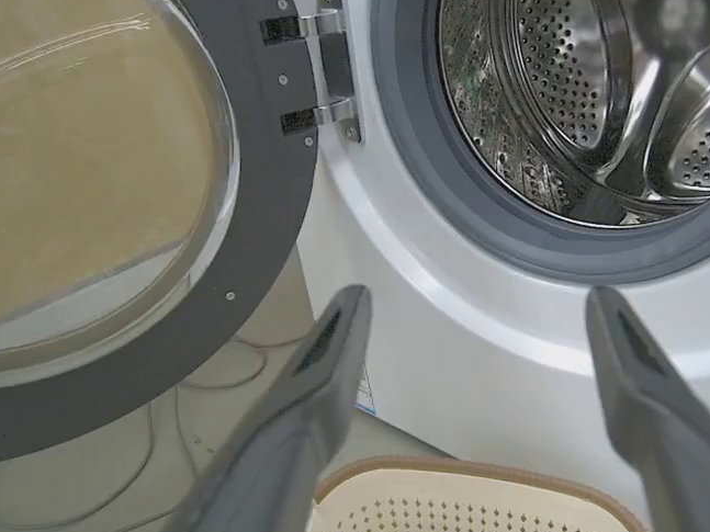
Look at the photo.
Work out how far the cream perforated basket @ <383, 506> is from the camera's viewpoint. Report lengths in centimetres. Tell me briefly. It's about 52.1 cm away.
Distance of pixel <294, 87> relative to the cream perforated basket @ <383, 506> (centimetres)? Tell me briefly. Somewhere around 39.1 cm.
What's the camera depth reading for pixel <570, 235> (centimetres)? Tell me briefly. The depth is 43.9 cm.
